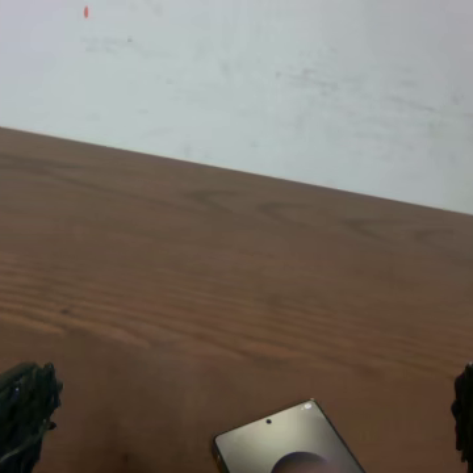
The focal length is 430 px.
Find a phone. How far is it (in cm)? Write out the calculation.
Position in the image: (289, 442)
Edge pixels: (216, 436), (339, 436)
Size in pixels = 339 - 216 = 123 px
True size ~ 7.9 cm
Distance from the camera = focal length * true size / size in pixels = 430 * 7.9 / 123 = 27.6 cm
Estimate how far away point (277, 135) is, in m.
0.604
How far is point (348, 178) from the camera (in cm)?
64.0
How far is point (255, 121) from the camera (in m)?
0.594
